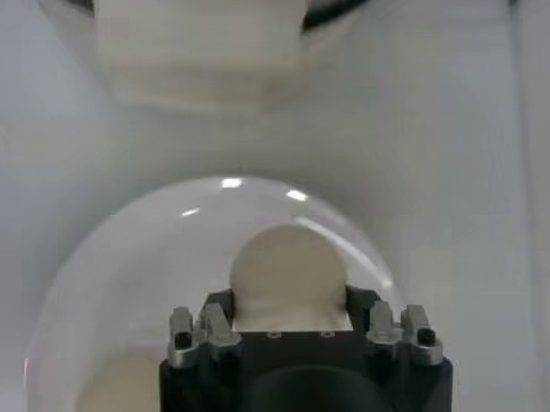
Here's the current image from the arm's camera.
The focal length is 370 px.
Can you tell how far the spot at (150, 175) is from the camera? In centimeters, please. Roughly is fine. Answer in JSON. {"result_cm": 32}
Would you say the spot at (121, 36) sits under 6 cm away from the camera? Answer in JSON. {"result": false}
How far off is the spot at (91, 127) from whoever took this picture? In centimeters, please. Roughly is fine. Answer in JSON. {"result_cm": 32}
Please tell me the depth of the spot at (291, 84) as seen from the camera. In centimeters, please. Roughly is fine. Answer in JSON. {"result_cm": 35}
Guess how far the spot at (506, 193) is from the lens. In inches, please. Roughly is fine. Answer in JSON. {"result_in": 15}
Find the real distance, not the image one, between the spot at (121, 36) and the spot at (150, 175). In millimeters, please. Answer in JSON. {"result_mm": 196}
